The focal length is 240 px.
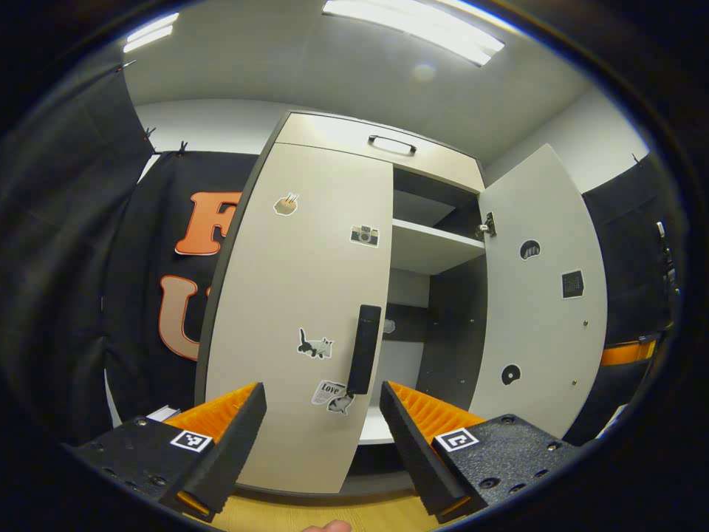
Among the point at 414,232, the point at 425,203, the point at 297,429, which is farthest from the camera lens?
the point at 425,203

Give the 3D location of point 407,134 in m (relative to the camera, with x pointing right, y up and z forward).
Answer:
(0.155, 0.400, 0.540)

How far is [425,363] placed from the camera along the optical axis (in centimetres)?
65.0

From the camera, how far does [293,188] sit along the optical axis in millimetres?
398

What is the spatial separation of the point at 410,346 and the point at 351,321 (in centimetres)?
42.0

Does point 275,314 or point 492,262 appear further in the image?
point 492,262

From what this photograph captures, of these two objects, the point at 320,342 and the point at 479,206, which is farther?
the point at 479,206

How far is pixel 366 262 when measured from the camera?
1.257ft

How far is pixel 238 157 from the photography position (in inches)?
32.98

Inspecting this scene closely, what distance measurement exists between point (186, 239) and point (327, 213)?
63.6 centimetres

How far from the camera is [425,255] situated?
562mm

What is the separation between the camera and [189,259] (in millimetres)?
689

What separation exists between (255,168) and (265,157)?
0.04 m

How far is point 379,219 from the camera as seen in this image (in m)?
0.41

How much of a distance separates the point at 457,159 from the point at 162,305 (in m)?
1.09

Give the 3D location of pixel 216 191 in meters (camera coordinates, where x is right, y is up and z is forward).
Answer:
(-0.530, 0.340, 0.769)

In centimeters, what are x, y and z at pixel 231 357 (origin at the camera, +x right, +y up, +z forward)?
(-17.9, -15.7, 29.3)

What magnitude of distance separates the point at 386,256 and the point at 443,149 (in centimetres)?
42.5

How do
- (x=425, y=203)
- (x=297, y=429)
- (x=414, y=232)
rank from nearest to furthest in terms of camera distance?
(x=297, y=429) → (x=414, y=232) → (x=425, y=203)

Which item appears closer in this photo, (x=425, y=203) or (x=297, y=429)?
(x=297, y=429)

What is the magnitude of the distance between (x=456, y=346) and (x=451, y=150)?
1.957 ft

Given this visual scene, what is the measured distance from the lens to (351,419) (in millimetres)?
310

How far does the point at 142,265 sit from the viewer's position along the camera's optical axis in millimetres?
604
